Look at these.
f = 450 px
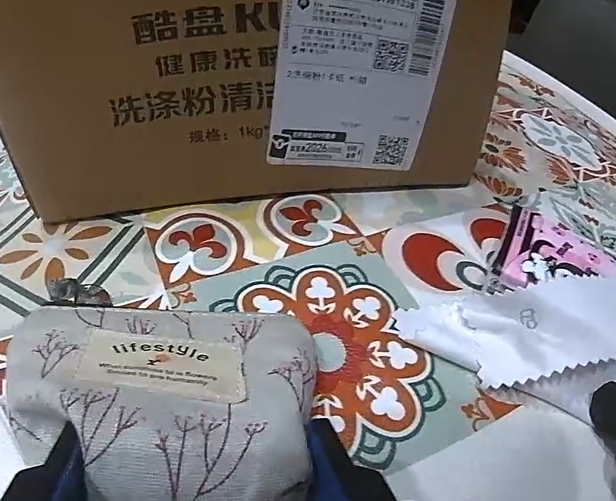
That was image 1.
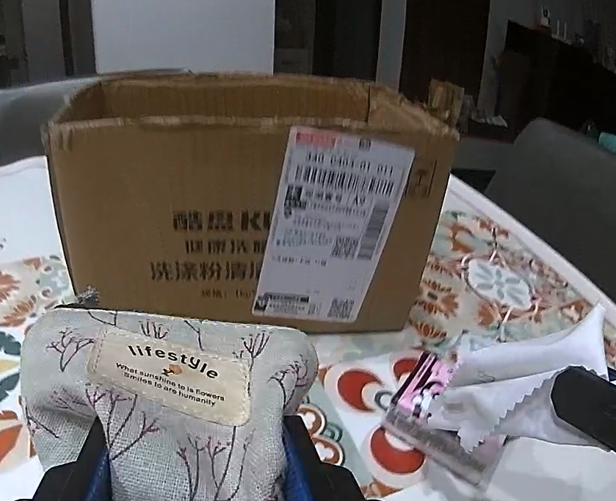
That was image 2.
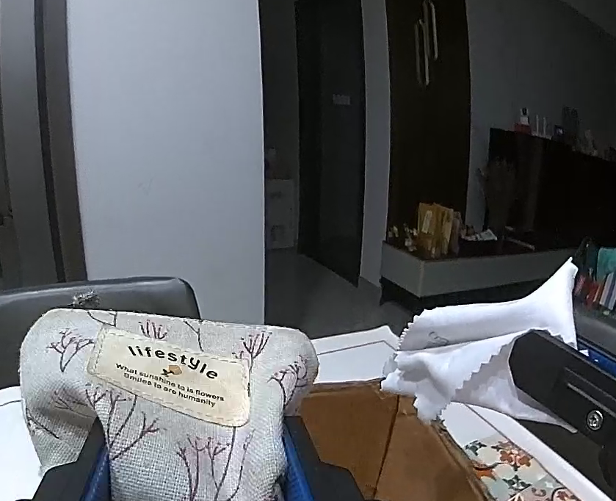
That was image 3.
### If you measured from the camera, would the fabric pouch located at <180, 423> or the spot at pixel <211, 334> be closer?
the fabric pouch located at <180, 423>

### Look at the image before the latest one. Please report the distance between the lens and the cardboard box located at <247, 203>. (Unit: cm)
24.9 centimetres

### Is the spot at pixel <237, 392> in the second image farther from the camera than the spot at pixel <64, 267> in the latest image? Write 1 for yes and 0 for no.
0

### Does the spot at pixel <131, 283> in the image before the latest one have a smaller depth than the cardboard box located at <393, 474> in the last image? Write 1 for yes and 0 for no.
1

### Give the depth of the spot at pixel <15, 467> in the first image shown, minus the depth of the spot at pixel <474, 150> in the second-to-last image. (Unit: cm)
-239.3 centimetres

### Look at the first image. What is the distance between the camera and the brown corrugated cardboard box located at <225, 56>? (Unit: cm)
16.5 centimetres

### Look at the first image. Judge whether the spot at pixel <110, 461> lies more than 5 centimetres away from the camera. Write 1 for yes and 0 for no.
1

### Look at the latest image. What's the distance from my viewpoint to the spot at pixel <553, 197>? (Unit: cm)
313.1 centimetres

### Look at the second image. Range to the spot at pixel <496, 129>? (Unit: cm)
259.1 centimetres

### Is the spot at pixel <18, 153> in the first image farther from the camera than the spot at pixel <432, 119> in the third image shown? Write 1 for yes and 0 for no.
0

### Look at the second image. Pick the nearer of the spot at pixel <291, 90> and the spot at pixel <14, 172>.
the spot at pixel <291, 90>

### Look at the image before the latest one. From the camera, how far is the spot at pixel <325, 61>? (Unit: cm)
342.0 centimetres

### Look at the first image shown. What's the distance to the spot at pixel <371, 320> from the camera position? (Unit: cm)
16.9 centimetres

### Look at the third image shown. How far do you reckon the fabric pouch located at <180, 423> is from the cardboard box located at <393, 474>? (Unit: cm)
26.7 centimetres

